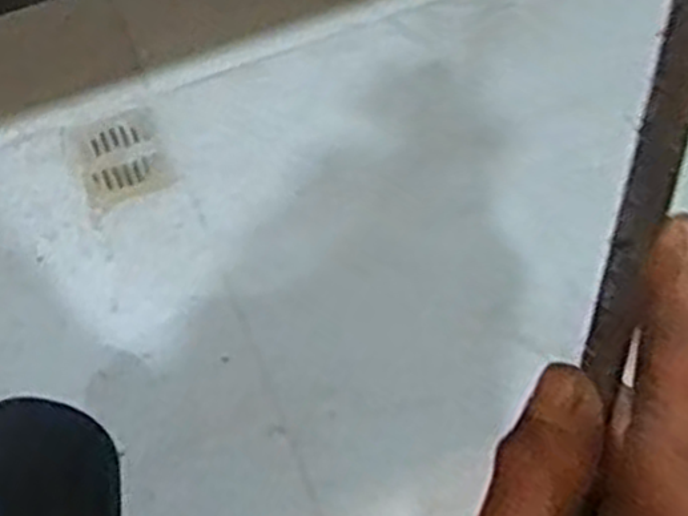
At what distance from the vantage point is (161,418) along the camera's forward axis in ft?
3.020

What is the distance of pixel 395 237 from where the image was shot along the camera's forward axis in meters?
0.985

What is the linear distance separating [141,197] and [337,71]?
253 millimetres

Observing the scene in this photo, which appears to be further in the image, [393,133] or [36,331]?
[393,133]

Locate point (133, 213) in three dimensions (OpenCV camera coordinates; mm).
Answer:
(-215, -45, 987)

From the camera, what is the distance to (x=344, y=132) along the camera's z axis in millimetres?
1037

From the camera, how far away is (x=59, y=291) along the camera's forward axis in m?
0.947

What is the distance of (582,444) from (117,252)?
2.484 feet

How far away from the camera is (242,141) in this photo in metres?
1.026

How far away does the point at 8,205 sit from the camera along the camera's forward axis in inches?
38.12

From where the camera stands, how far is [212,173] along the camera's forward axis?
1.011 metres

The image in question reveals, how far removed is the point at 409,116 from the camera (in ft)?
3.425

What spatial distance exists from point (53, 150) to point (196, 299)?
221mm

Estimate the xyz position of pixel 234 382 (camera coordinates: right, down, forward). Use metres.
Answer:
(-0.106, 0.115, 0.936)

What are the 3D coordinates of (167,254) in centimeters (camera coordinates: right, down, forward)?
(-17.9, -0.3, 97.6)

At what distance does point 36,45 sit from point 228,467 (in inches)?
18.59

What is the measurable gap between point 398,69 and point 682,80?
0.848 metres

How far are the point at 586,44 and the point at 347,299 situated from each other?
1.164ft

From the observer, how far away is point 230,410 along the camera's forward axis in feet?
3.047
